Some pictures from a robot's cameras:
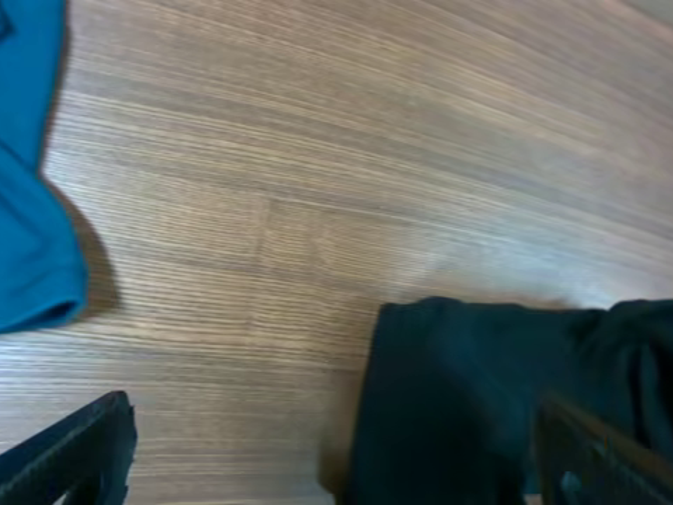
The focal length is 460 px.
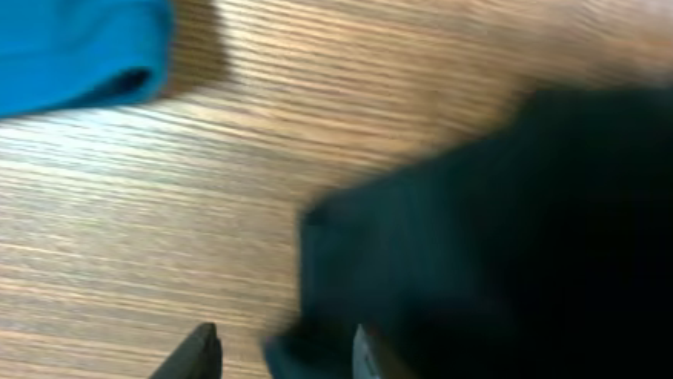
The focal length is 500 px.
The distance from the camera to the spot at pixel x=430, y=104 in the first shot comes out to 14 inches.
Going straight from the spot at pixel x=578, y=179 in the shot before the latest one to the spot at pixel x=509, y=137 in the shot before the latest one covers 3 inches.
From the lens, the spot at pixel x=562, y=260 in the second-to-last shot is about 15 inches away.
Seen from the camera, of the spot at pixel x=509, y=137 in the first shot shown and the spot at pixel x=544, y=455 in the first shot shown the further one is the spot at pixel x=509, y=137 in the first shot shown.
